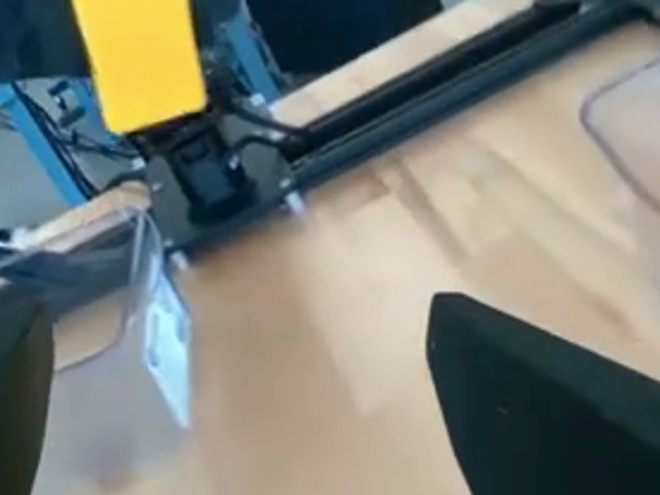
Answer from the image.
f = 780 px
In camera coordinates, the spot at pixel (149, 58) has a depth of 20 centimeters.
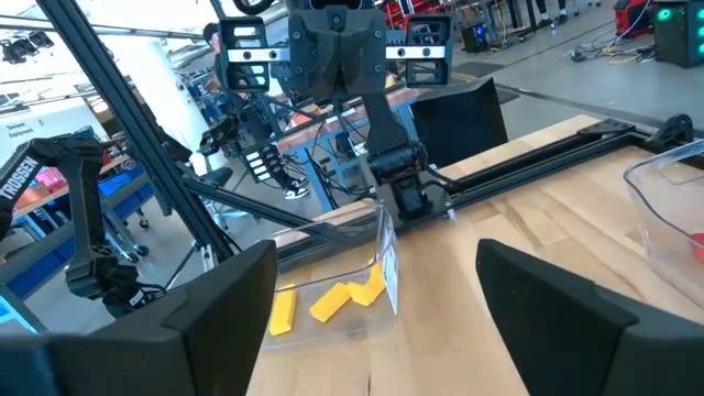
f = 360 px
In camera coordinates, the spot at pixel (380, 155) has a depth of 58 centimeters.
